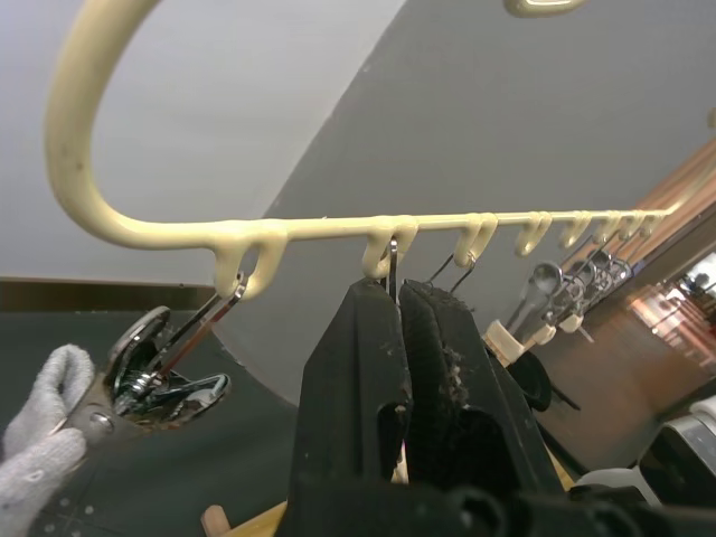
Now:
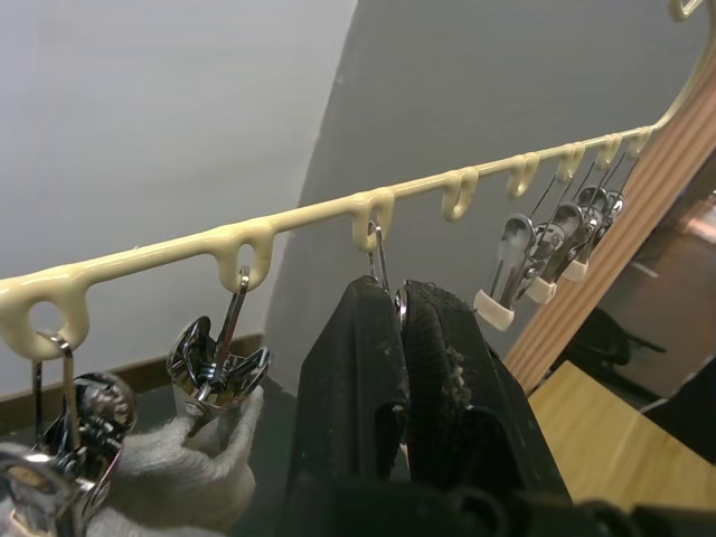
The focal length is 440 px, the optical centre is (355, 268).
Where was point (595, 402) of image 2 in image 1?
hidden
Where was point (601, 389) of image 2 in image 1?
hidden
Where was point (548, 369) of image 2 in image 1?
hidden
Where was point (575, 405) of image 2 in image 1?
hidden
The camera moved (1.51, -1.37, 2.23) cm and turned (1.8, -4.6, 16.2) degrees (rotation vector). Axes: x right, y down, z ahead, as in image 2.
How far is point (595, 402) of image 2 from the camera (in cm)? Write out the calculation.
In image 1: hidden, so can't triangulate
Depth by eye ≈ 49.0 cm
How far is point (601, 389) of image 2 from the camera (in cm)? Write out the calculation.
In image 1: hidden, so can't triangulate
Depth by eye ≈ 51.3 cm
